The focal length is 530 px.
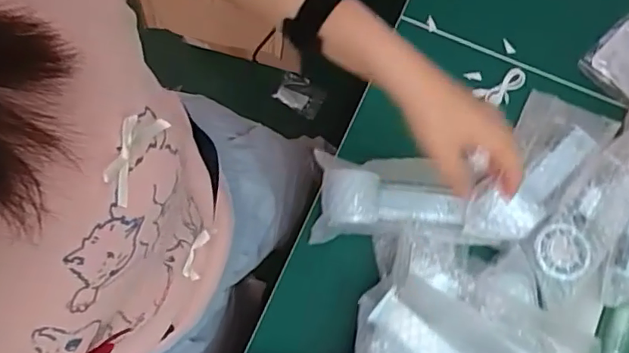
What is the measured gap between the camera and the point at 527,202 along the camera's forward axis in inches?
21.69

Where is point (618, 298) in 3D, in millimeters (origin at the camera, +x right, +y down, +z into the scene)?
(326, 131, 561)

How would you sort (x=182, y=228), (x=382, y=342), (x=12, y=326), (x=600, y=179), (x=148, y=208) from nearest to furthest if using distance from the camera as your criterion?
1. (x=12, y=326)
2. (x=148, y=208)
3. (x=182, y=228)
4. (x=382, y=342)
5. (x=600, y=179)

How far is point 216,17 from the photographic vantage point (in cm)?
110.7

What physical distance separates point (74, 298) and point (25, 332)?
0.076ft

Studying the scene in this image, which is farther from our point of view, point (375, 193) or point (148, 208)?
point (375, 193)

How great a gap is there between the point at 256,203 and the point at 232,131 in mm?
79

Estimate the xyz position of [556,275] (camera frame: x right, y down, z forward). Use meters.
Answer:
(0.245, 0.099, 0.531)

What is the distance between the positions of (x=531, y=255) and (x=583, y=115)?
0.182 metres

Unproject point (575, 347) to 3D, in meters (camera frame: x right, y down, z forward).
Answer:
(0.238, 0.155, 0.481)

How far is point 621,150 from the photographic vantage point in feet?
1.769

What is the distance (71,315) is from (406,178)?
0.392 m

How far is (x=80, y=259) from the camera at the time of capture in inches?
10.06

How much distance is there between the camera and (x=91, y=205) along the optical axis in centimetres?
24.7

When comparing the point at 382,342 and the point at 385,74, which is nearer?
the point at 385,74

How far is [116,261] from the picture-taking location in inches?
10.75

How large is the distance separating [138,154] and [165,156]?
0.020m

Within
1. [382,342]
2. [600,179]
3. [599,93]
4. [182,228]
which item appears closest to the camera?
[182,228]

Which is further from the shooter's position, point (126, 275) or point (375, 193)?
point (375, 193)

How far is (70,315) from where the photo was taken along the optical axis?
10.35 inches

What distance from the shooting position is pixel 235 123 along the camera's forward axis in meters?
0.566

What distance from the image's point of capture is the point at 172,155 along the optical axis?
11.31 inches

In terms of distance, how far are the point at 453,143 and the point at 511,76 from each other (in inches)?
11.27
